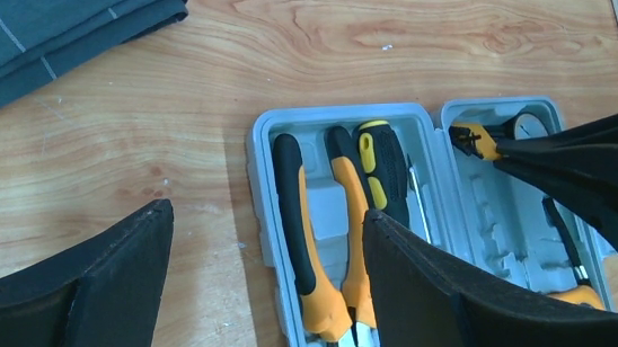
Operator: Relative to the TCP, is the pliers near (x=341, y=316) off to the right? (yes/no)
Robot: Yes
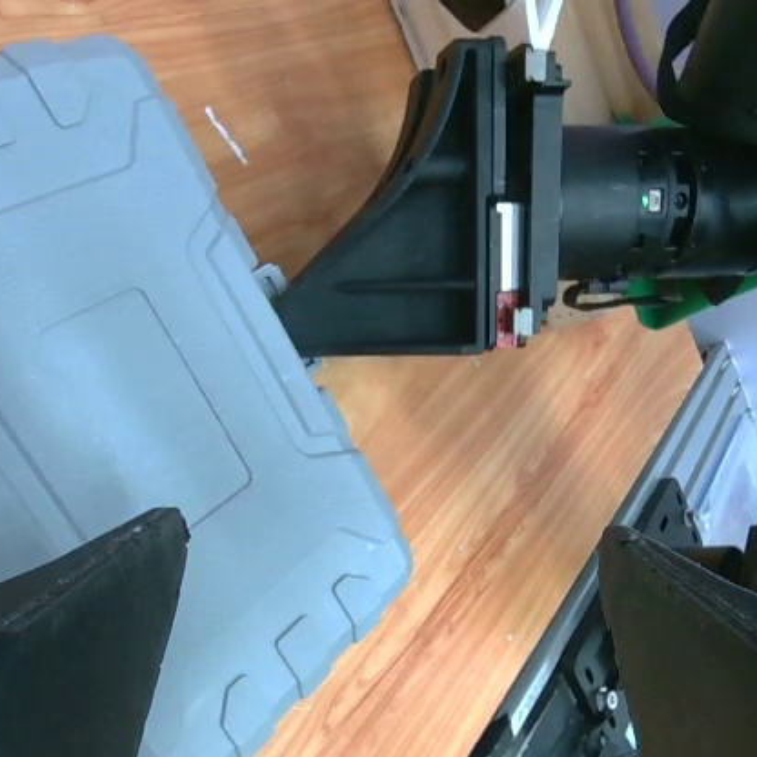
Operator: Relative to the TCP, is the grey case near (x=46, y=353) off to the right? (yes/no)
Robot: No
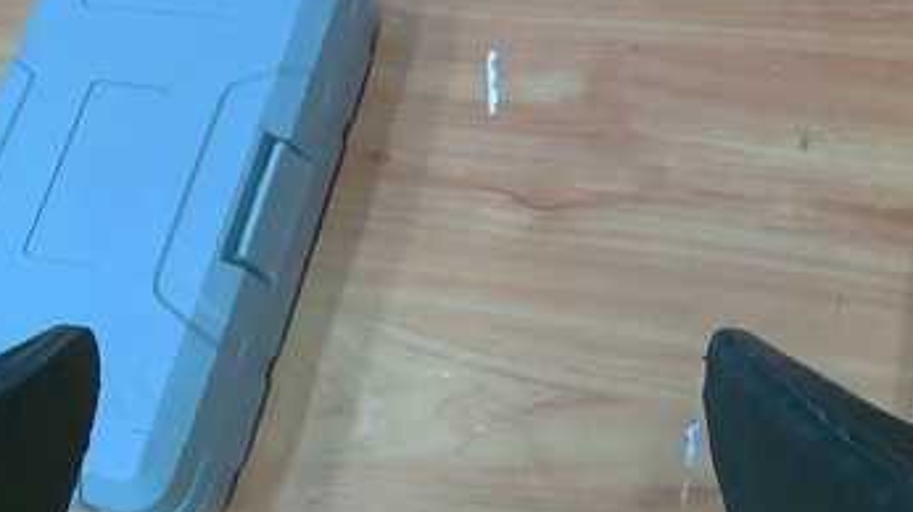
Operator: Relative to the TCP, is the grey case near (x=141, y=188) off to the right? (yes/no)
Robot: No
